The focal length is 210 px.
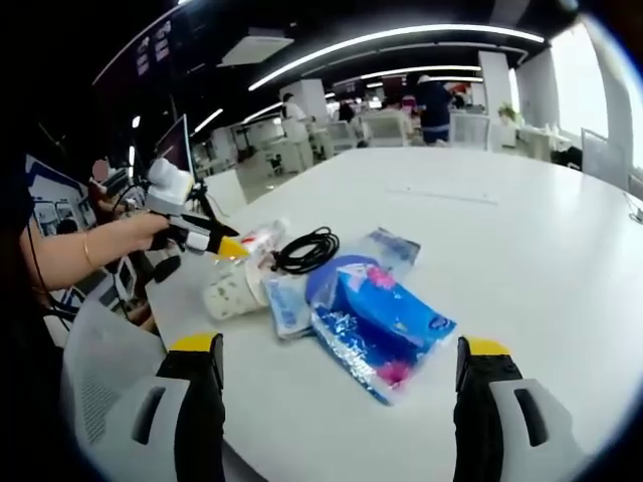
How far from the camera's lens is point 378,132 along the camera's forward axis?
2285 mm

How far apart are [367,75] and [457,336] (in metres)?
5.759

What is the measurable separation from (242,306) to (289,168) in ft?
13.527

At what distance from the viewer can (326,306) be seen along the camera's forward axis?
0.741 ft

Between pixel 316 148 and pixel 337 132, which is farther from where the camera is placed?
pixel 316 148

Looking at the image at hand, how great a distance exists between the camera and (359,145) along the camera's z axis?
105.03 inches

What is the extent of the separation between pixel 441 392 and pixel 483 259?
202 mm

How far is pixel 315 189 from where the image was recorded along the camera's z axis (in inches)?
25.68

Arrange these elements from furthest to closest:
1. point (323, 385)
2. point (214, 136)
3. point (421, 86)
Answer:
point (214, 136)
point (421, 86)
point (323, 385)

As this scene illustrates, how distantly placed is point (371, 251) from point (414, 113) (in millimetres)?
2405

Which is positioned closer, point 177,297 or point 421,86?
point 177,297

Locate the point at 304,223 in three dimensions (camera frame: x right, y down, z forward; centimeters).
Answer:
(-6.7, -4.5, 47.0)

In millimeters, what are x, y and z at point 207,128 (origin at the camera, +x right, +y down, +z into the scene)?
(-3223, -2923, 4064)

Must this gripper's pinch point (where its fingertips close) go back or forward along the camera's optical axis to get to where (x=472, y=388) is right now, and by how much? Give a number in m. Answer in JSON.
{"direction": "back", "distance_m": 0.074}

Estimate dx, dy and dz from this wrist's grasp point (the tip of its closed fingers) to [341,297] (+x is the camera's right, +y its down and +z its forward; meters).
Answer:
(-0.005, 0.003, 0.094)

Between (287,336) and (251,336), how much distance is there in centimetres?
5.9

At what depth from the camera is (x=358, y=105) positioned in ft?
9.689

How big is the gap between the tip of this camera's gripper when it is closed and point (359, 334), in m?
0.086

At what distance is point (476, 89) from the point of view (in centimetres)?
324.0

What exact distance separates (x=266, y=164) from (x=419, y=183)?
4.420 m

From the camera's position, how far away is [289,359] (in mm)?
206

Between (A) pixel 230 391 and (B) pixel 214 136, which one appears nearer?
(A) pixel 230 391

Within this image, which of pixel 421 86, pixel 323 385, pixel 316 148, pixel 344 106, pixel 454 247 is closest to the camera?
pixel 323 385

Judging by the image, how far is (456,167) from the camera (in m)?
0.591

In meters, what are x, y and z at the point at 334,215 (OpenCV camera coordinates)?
(-0.002, -0.063, 0.471)

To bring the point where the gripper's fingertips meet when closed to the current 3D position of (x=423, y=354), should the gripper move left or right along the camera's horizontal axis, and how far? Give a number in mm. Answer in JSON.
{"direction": "right", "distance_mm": 62}

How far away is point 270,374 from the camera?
0.193 metres
